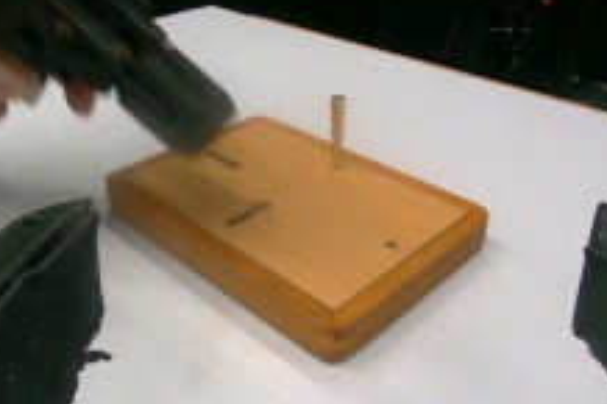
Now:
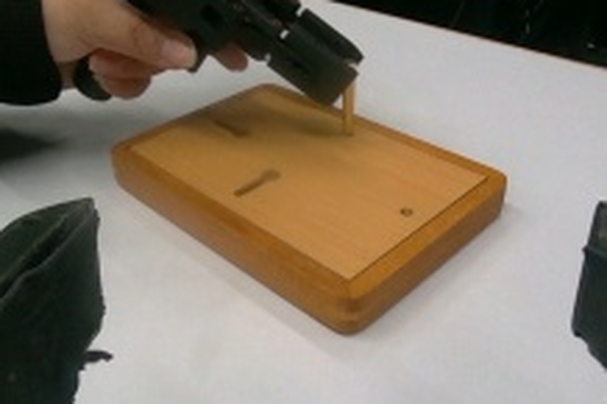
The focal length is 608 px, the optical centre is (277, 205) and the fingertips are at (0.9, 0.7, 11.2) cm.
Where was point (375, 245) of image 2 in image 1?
[360, 276]
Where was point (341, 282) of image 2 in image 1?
[327, 312]
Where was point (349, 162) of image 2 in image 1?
[336, 195]
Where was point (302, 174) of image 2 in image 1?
[291, 205]
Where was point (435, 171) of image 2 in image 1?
[419, 204]
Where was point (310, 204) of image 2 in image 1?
[298, 235]
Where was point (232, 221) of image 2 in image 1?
[223, 251]
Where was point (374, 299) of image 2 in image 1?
[359, 329]
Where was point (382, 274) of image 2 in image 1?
[367, 304]
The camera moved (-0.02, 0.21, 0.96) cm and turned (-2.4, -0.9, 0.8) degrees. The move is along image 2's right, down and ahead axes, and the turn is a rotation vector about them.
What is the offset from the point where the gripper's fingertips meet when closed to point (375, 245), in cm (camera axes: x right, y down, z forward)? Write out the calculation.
In image 1: (360, 276)
Lens distortion: small
Corrected for the turn = (360, 276) rotated by (2.4, 0.9, -0.8) degrees = (370, 249)
Disparity in x = 370 - 375 = -5 px, too small to triangulate
Depth ~ 24.9 cm
Right of the camera = (x - centre x) * depth / focal length = (375 - 277) * 24.9 / 608 = 4.0 cm
Down from the camera = (y - centre y) * depth / focal length = (245 - 205) * 24.9 / 608 = 1.6 cm
Offset = (right, down, depth) - fingertips = (4.0, 1.6, 24.9) - (0.9, 0.7, 11.2) = (3.1, 0.9, 13.7) cm
Would the fingertips close on that exact spot? no
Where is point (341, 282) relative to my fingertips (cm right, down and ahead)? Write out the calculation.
In image 1: (327, 312)
Lens distortion: small
Corrected for the turn = (327, 312) rotated by (2.4, 0.9, -0.8) degrees = (338, 285)
Disparity in x = 338 - 341 = -3 px, too small to triangulate
Depth ~ 23.1 cm
Right of the camera = (x - centre x) * depth / focal length = (341 - 277) * 23.1 / 608 = 2.4 cm
Down from the camera = (y - centre y) * depth / focal length = (282 - 205) * 23.1 / 608 = 2.9 cm
Offset = (right, down, depth) - fingertips = (2.4, 2.9, 23.1) - (0.9, 0.7, 11.2) = (1.5, 2.2, 11.9) cm
Would the fingertips close on that exact spot? no
